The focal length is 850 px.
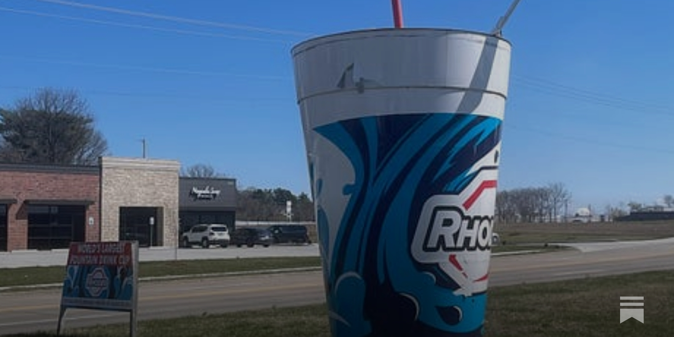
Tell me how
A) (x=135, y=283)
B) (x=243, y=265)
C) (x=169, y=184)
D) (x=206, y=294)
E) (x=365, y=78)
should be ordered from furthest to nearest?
(x=169, y=184) → (x=243, y=265) → (x=206, y=294) → (x=135, y=283) → (x=365, y=78)

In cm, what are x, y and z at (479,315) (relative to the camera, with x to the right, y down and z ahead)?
(80, 83, 477)

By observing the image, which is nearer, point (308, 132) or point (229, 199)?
point (308, 132)

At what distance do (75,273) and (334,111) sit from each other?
6595 mm

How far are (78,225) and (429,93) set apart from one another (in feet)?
173

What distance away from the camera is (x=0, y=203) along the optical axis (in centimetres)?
5069

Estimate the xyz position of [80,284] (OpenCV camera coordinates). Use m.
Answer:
(-3.06, 1.39, 10.12)

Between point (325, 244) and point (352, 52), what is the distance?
1096 millimetres

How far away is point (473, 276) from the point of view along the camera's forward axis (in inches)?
184

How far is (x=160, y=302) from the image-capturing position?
18.4 metres

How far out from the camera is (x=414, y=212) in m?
4.50

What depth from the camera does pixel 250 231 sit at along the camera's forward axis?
62.1 m

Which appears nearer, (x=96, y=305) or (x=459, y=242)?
(x=459, y=242)

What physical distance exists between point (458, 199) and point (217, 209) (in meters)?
62.9

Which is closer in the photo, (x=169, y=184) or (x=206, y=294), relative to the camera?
(x=206, y=294)

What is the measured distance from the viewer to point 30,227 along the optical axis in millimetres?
52188

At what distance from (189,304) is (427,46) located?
14094 mm

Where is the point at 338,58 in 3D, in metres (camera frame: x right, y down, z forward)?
(0.01, -0.59, 4.57)

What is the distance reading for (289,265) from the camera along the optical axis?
34.5 metres

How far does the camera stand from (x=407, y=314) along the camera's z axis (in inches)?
179

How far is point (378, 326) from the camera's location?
458cm

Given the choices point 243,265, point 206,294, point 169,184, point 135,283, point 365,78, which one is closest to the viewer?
point 365,78

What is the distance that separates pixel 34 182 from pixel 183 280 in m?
28.6
